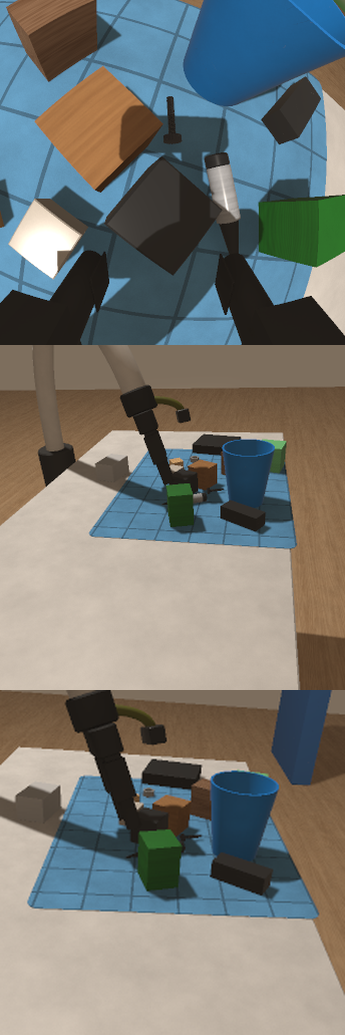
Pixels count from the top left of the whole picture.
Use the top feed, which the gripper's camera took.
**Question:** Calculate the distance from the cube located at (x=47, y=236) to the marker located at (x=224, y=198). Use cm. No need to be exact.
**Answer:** 10 centimetres

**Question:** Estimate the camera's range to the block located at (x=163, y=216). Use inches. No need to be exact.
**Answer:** 4 inches

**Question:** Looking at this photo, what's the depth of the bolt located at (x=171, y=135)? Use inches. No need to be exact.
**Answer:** 5 inches

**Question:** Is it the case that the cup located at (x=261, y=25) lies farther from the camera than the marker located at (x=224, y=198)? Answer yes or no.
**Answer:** no

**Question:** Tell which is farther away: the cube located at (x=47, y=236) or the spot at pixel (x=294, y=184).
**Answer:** the spot at pixel (x=294, y=184)

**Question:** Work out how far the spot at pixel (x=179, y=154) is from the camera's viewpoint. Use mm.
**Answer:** 143 millimetres

